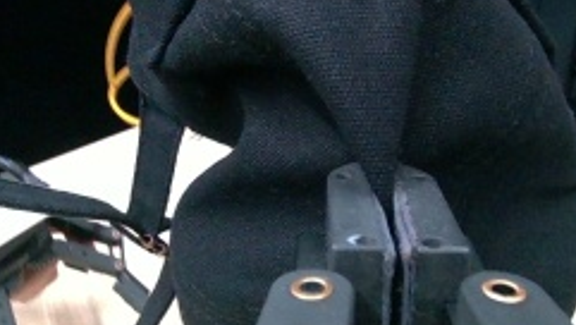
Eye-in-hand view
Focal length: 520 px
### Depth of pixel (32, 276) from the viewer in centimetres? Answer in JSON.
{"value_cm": 36.3}

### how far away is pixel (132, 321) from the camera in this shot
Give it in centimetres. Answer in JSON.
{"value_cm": 44.6}

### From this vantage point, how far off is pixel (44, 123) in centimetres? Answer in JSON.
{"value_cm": 127.7}

